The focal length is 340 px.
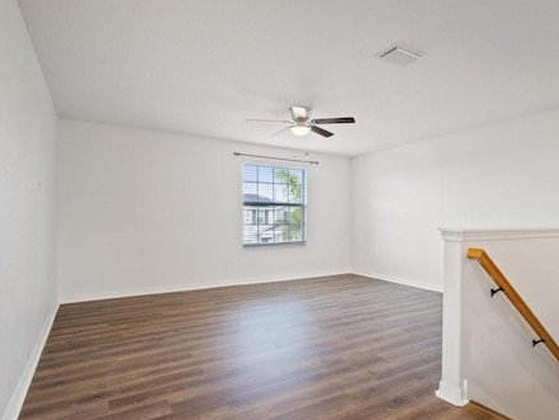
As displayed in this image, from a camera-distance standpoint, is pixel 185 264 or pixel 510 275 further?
pixel 185 264

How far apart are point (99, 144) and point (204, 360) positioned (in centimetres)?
378

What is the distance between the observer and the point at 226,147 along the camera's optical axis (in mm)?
6178

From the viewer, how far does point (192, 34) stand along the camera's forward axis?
2724mm

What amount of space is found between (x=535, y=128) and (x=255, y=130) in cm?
390

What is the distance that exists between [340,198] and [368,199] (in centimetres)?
64

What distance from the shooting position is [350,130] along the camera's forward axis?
5.21 metres

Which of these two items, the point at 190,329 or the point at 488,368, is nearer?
the point at 488,368

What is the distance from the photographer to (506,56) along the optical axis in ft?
9.03

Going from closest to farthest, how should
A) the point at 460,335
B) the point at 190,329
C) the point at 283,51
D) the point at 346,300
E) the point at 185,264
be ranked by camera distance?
the point at 460,335, the point at 283,51, the point at 190,329, the point at 346,300, the point at 185,264

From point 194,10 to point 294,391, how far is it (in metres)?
2.70

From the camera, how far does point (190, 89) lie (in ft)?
12.6

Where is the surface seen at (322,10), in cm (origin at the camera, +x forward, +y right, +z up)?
(232, 30, 134)

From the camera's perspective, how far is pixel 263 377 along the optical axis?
261 cm

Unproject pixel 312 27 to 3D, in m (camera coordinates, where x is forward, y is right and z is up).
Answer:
(2.51, 0.25, 1.33)

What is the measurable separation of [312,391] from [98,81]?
11.8 ft

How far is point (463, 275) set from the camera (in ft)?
7.27

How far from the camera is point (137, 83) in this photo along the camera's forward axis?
12.2 ft

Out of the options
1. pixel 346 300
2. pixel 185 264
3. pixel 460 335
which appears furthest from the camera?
pixel 185 264

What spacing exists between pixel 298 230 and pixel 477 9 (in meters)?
5.16

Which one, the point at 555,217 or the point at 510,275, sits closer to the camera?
the point at 510,275

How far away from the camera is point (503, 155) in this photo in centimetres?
453

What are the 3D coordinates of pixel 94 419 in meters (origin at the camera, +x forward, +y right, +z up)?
(2.16, -1.10, -1.26)
